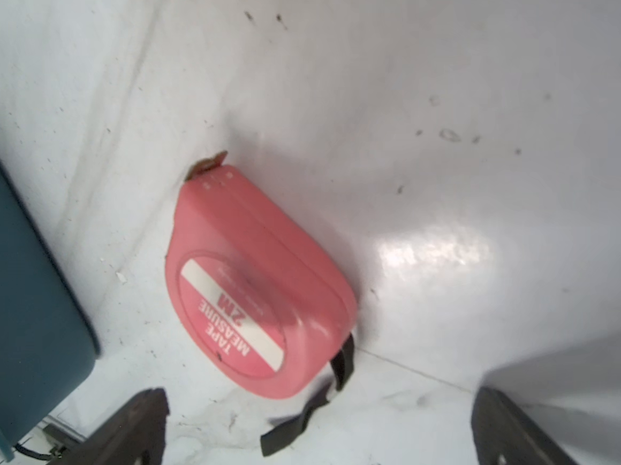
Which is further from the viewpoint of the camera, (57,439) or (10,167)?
(57,439)

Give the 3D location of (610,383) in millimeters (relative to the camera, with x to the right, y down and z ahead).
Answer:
(65, 30, 78)

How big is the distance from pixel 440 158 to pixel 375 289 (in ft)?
0.137

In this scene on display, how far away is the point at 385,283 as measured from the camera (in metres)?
0.100

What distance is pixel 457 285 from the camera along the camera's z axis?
88 millimetres

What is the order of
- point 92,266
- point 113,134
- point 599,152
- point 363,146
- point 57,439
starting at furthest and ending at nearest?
point 57,439 > point 92,266 > point 113,134 > point 363,146 > point 599,152

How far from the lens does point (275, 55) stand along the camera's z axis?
8.6 cm

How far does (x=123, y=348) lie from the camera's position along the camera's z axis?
23.5cm

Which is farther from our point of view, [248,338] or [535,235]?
[248,338]

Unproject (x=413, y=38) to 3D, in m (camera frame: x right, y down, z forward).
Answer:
(0.020, -0.036, 0.068)

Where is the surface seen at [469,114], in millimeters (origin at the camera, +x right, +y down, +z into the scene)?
(31, -22, 69)

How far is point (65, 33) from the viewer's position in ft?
0.417

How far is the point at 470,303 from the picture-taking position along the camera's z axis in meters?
0.088

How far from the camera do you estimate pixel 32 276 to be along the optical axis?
0.723 ft

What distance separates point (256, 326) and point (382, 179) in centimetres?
5.3

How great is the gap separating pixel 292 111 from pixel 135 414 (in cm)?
7.6

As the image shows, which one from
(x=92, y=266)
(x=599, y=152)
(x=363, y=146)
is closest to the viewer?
(x=599, y=152)

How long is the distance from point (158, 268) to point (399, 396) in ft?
0.373

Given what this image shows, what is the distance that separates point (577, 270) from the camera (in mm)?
71

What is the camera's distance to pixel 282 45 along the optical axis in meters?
0.084

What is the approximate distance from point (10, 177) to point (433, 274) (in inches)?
9.72

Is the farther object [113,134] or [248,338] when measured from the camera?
[113,134]

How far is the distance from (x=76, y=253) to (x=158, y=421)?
152 millimetres
